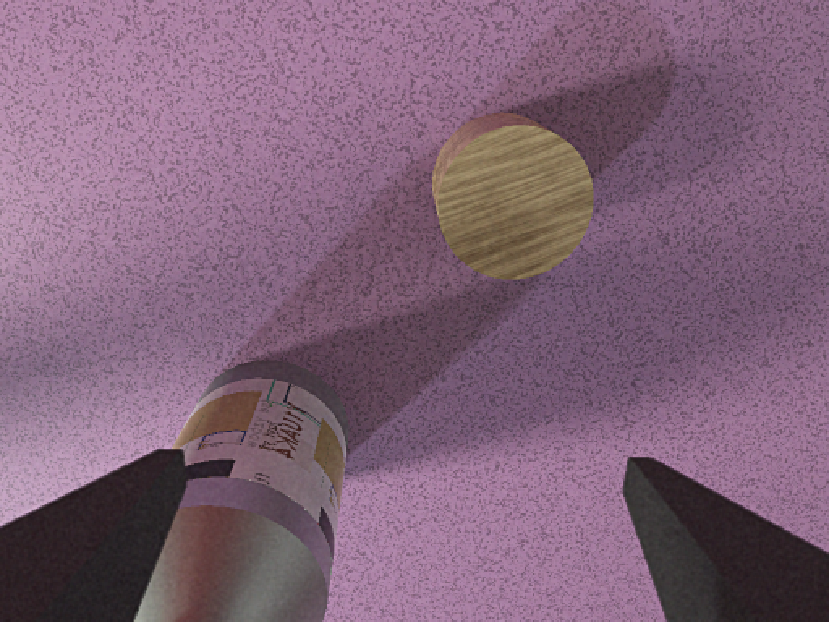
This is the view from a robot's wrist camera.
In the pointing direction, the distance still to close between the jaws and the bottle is 5.7cm.
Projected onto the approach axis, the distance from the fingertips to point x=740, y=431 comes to 14.1cm.
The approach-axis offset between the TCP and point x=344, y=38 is 13.7cm.
